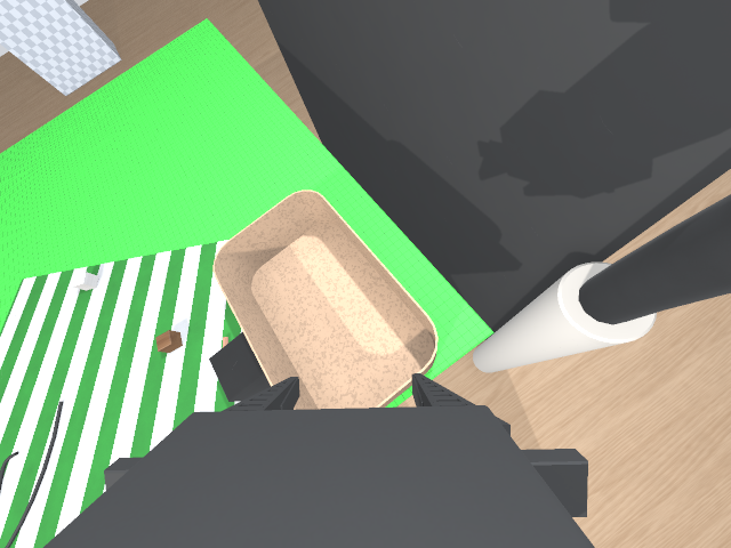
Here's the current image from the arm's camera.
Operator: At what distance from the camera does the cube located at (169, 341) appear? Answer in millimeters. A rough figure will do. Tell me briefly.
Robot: Roughly 395 mm from the viewpoint.
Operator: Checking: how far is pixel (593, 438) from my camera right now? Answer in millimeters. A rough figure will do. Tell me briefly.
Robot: About 819 mm.
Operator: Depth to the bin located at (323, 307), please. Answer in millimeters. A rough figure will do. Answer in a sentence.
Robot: It's 386 mm away.
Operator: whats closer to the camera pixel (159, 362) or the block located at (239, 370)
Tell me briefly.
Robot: the block located at (239, 370)
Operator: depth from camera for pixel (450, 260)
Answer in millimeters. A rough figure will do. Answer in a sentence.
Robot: It's roughly 780 mm from the lens.
